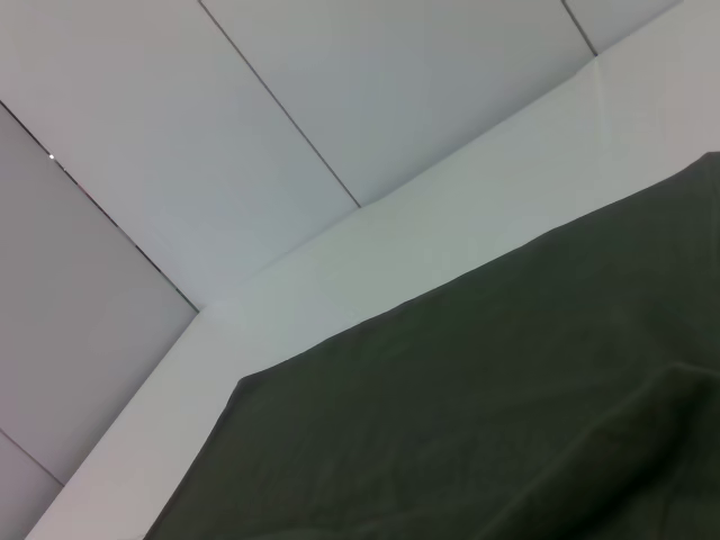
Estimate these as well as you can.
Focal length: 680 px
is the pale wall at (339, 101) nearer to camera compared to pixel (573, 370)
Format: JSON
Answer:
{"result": false}
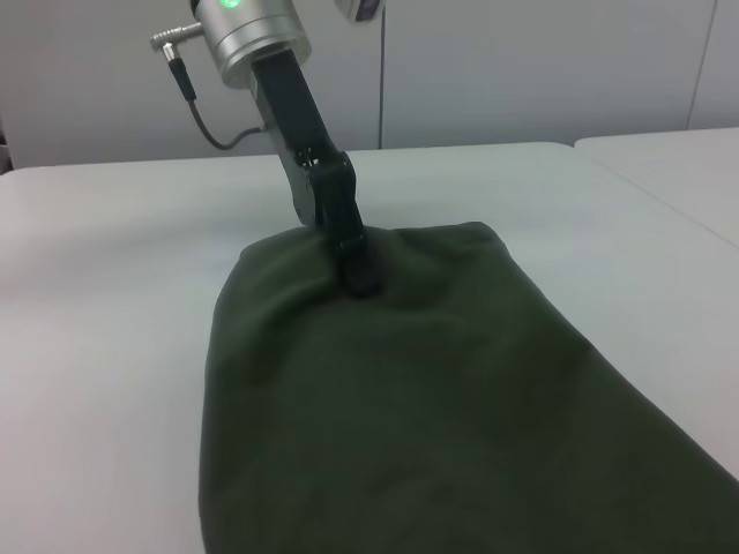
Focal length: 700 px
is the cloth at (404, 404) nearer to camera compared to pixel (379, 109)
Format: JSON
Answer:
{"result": true}
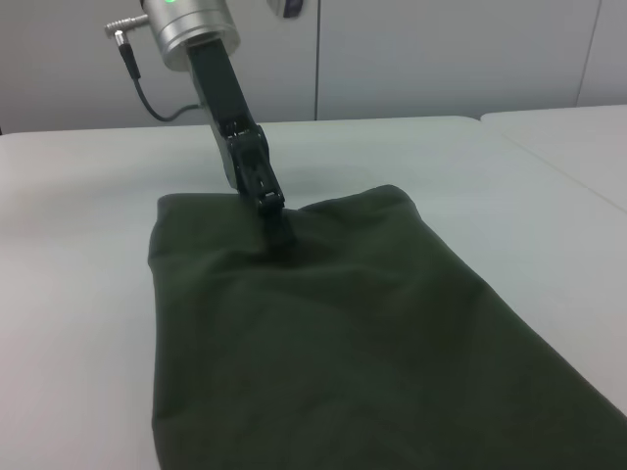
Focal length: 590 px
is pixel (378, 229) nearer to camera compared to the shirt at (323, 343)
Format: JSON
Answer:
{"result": false}
